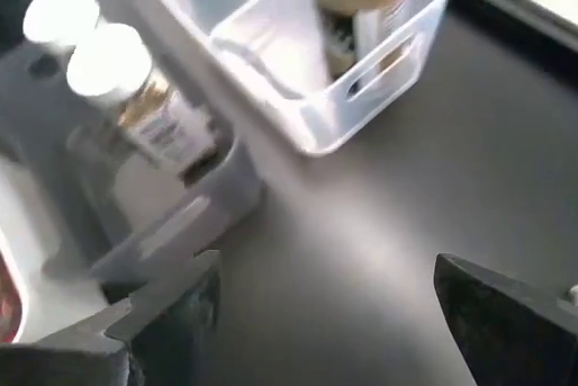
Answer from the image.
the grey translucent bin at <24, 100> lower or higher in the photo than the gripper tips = Higher.
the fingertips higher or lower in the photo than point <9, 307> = Higher.
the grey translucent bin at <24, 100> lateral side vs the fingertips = Left.
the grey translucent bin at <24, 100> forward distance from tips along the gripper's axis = 8 in.
